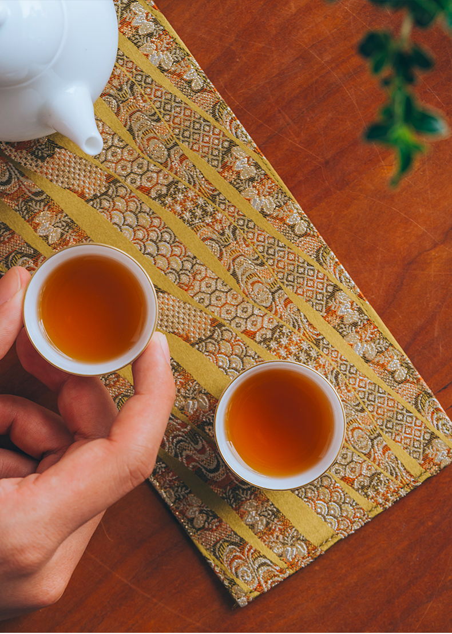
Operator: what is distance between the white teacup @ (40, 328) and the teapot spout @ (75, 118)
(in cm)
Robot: 10.4 cm
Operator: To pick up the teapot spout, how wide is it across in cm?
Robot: 1.9 cm
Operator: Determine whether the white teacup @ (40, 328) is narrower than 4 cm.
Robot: no
